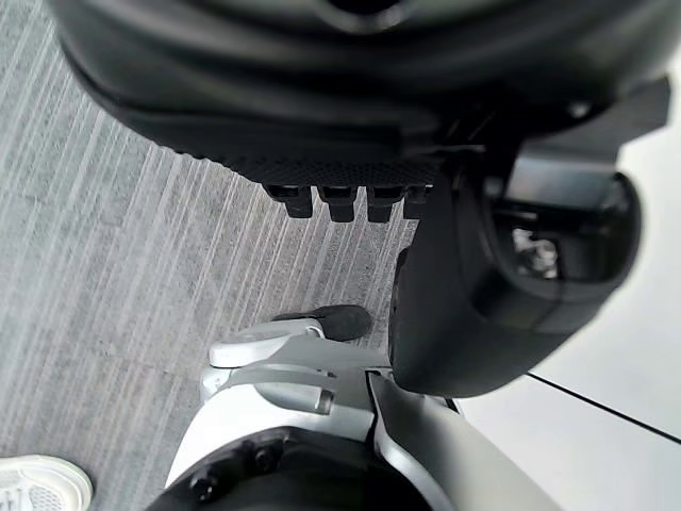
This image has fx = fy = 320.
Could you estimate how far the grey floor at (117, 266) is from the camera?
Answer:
0.582 m
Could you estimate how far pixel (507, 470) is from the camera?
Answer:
0.084 m
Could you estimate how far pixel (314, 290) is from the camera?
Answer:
0.601 m
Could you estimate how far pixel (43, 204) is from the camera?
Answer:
0.575 m
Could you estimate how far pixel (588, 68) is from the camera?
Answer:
0.039 m
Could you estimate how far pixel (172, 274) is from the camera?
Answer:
0.588 m
